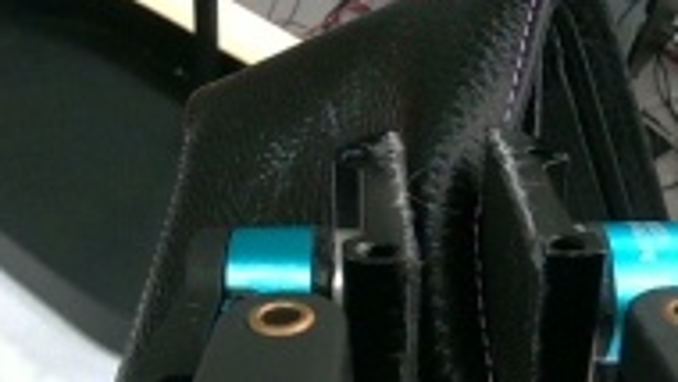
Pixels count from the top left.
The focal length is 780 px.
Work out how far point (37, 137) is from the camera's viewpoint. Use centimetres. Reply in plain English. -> Maybe 38.6 cm.
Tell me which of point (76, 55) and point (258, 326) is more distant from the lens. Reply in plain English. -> Farther: point (76, 55)
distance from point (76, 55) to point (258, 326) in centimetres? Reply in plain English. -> Around 39.7 cm, point to point.
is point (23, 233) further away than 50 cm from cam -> nope
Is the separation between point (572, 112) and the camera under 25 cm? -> yep
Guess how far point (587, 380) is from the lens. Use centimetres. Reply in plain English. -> That's 8.7 cm.
